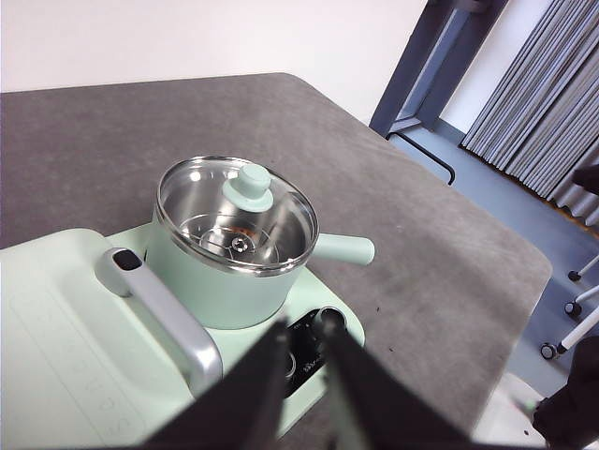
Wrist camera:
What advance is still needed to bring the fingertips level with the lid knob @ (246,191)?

26.3 cm

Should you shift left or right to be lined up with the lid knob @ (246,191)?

Left

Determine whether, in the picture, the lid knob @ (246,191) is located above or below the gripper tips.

Above

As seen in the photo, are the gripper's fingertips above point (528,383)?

Yes

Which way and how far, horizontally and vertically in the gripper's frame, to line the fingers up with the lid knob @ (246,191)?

5.5 cm left; 3.4 cm down

